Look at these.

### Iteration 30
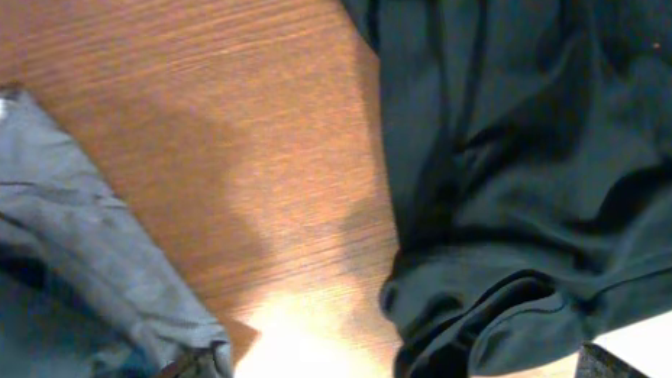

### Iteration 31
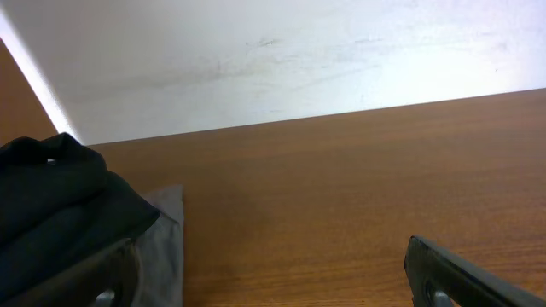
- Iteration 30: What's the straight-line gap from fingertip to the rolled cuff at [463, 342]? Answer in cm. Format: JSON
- {"value_cm": 24.4}
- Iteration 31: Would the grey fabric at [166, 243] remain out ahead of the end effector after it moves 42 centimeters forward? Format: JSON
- {"value": false}
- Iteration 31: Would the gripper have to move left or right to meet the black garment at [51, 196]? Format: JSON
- {"value": "left"}
